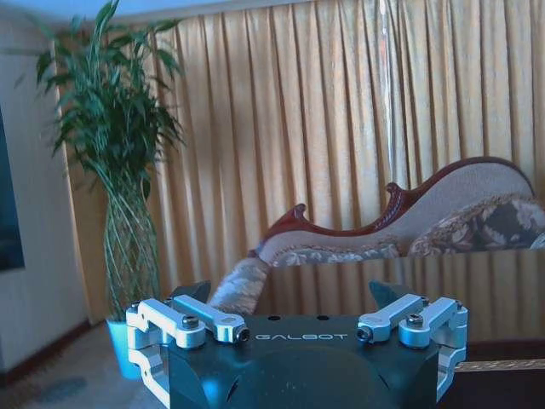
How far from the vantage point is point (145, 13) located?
7.716 feet

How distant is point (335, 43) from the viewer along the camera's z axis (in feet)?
8.136

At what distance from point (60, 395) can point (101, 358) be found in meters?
0.374

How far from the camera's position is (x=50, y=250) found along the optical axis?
2.411m

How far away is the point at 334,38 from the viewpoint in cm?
248.0

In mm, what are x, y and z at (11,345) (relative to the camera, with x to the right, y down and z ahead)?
(-1607, 834, 2035)

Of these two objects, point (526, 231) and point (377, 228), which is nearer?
point (526, 231)

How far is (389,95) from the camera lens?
2470 millimetres

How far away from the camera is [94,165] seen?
1.910 metres

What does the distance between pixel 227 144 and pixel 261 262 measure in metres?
1.087

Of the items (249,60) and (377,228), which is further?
(249,60)

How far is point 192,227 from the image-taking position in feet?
8.614

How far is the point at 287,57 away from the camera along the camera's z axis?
250.7 cm

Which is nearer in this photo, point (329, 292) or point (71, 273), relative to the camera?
point (329, 292)

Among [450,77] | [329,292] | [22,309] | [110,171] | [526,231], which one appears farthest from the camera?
[450,77]

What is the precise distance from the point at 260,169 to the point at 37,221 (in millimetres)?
1616

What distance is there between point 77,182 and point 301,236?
1.869 metres

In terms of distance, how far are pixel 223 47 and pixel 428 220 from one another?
1.910 m

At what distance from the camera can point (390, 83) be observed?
246.5cm

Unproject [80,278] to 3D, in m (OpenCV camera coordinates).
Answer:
(-1.563, 0.557, 2.686)

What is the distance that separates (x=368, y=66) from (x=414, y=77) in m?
0.355

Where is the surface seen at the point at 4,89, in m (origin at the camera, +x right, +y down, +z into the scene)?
(-1.730, -0.771, 2.134)

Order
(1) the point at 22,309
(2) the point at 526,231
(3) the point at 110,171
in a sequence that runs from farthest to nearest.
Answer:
(1) the point at 22,309
(3) the point at 110,171
(2) the point at 526,231
